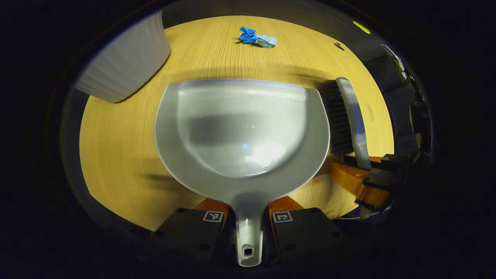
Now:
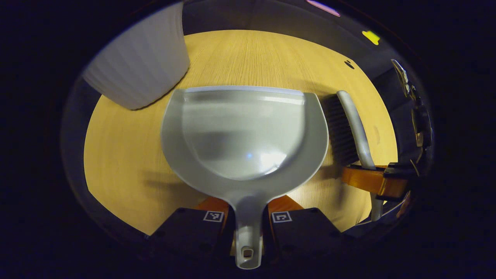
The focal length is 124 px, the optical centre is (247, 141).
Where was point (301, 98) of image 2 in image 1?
moved
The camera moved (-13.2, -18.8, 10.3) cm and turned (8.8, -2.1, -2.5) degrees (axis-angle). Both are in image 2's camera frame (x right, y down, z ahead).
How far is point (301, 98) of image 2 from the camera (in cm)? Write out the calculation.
Match in image 1: it moved, so can't triangulate
Depth by eye ≈ 16.0 cm
